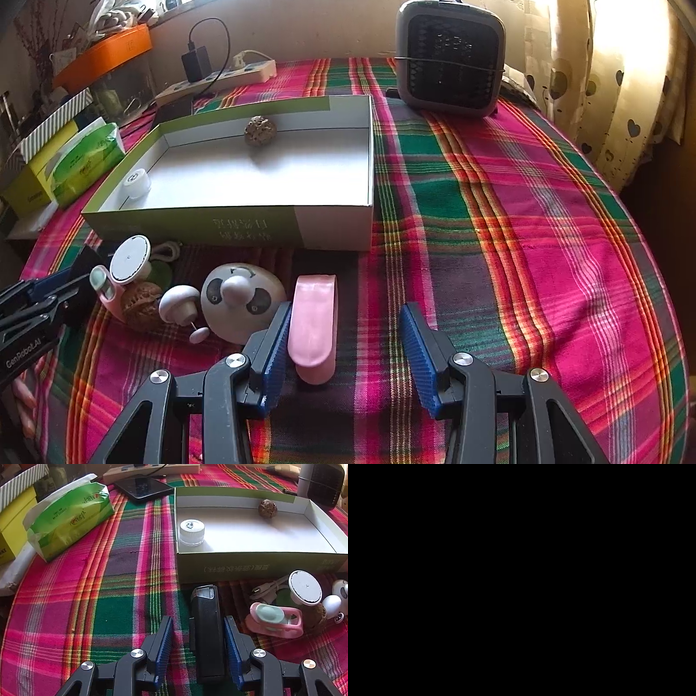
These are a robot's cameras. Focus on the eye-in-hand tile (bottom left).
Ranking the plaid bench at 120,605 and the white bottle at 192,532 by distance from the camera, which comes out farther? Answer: white bottle
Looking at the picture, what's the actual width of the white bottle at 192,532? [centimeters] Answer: 3
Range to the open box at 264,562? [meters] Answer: 0.14
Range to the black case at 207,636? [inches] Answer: 4
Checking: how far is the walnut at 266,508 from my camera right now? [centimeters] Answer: 22
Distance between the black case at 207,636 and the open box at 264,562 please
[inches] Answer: 3
